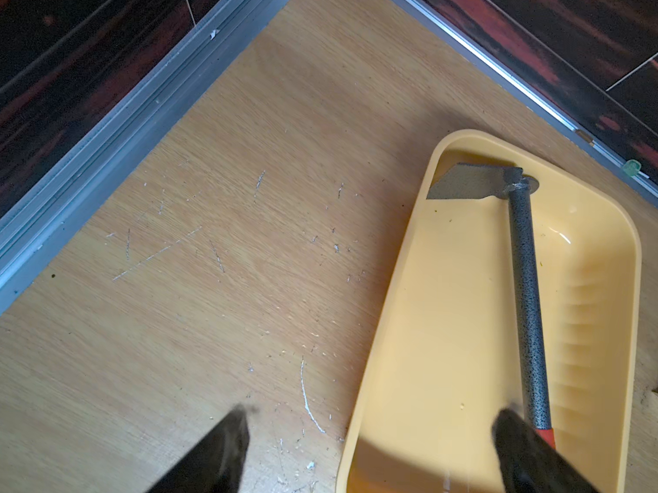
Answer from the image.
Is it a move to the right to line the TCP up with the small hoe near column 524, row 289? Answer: Yes.
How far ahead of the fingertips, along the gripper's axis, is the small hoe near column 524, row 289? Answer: 18.8 cm.
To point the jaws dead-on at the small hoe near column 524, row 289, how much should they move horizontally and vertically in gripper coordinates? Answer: Right by 16.2 cm; down by 7.1 cm.
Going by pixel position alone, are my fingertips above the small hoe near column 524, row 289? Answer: No.
